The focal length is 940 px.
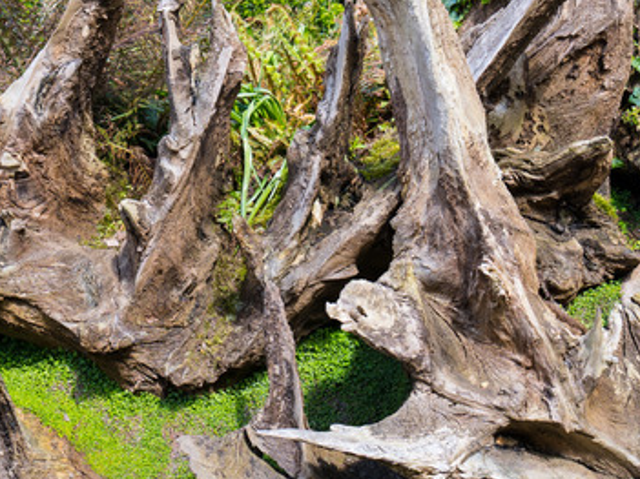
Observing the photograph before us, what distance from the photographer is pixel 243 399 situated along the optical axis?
4.05 m

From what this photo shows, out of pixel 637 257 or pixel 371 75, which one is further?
pixel 371 75

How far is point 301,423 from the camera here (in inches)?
124

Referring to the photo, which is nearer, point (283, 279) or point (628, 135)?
point (283, 279)

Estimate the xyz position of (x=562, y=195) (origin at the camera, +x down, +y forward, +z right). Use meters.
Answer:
(-0.20, 4.32, 1.07)

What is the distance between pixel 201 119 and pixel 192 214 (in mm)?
428

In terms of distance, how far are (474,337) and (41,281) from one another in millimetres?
1991

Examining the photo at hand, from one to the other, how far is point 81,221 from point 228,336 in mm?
1088

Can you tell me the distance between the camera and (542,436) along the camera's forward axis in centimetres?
297

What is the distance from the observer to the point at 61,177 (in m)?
4.48

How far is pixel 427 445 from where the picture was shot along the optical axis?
9.10ft

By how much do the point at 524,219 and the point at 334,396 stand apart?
1062mm

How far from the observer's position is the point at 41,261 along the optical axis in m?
4.22

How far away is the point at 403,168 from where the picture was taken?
3878 millimetres

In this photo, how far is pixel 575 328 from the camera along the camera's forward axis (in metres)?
3.42

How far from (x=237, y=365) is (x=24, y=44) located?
243 centimetres

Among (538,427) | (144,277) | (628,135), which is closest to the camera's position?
(538,427)

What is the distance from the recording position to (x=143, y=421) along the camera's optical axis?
399 centimetres

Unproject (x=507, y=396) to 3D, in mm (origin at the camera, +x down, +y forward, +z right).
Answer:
(478, 2963, 567)

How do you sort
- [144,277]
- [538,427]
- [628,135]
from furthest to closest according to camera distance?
[628,135] → [144,277] → [538,427]

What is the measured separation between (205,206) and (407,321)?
1.55m

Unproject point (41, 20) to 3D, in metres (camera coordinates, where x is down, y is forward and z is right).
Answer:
(-1.29, 5.37, -1.65)

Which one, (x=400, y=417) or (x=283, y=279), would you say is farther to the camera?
(x=283, y=279)
